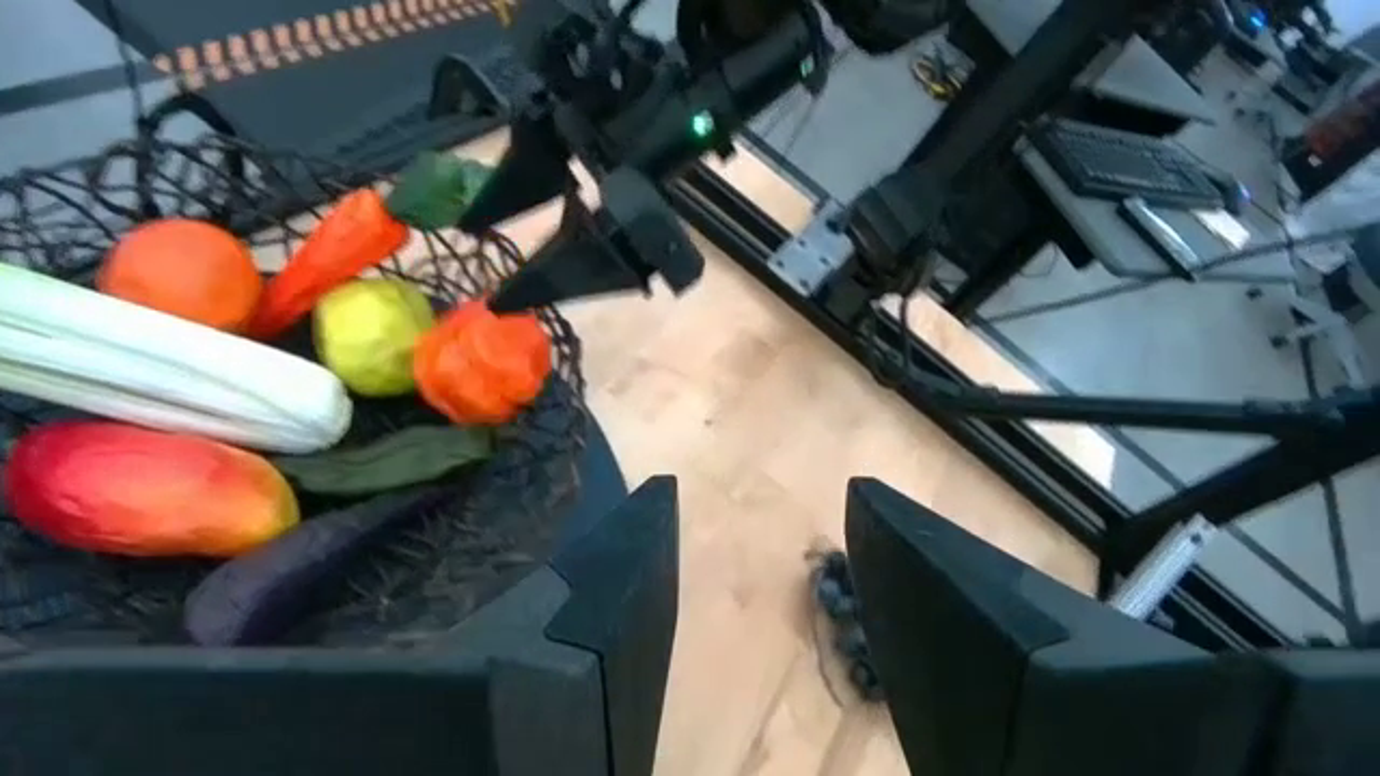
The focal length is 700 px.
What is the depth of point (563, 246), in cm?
32.1
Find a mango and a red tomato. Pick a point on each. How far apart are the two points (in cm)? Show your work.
Mango: at (141, 486), depth ≈ 31.6 cm
Red tomato: at (484, 361), depth ≈ 38.4 cm
Gap in the image plane ≈ 15.0 cm
Depth gap = 38.4 - 31.6 = 6.8 cm
Total distance = sqrt(gap in the image plane^2 + depth gap^2) = sqrt(15.0^2 + 6.8^2) = 16.5 cm
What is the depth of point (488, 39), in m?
2.102
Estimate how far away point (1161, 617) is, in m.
0.695
